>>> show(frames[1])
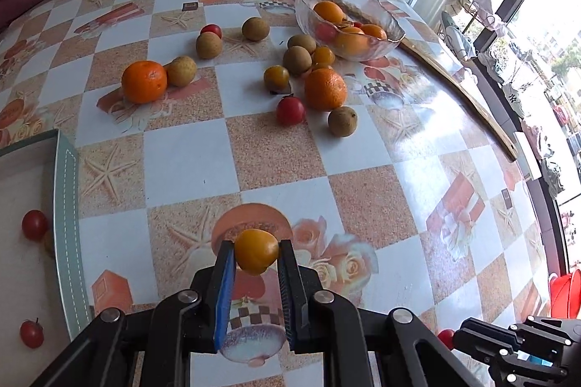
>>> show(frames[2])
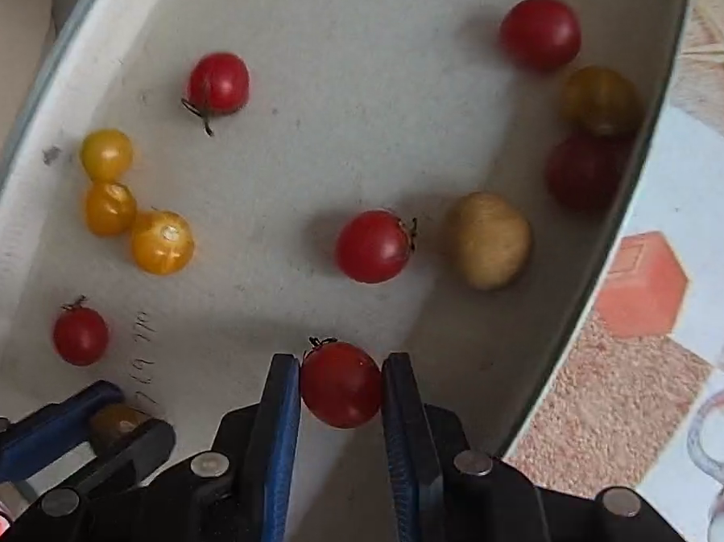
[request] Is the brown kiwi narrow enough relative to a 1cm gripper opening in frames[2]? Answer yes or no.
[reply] no
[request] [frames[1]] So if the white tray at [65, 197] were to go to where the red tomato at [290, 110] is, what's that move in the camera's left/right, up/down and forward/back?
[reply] right: 15.5cm, then up: 6.5cm, then forward: 4.8cm
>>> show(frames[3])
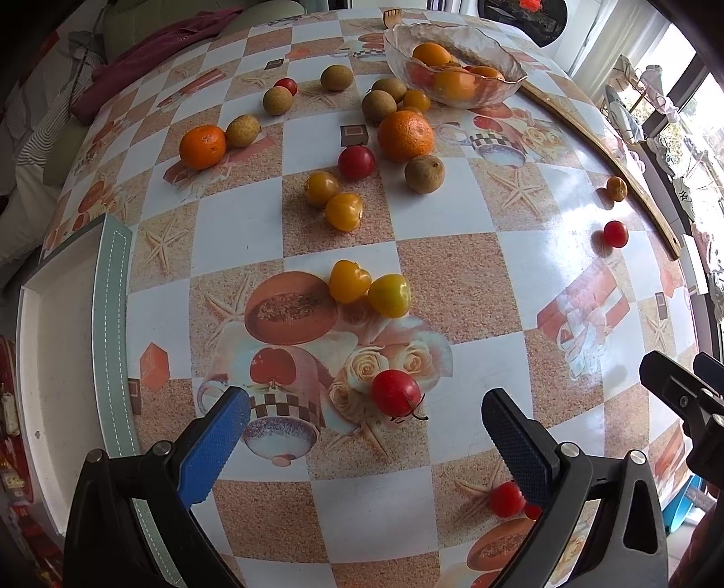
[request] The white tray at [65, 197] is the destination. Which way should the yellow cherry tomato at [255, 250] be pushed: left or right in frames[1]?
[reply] left
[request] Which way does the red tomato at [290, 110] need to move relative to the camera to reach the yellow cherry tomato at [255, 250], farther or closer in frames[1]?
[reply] closer
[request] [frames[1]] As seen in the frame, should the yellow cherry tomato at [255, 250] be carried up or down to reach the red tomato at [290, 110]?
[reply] up
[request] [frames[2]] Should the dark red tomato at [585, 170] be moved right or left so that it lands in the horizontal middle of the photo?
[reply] left
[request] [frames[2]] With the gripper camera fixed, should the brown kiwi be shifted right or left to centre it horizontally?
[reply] left
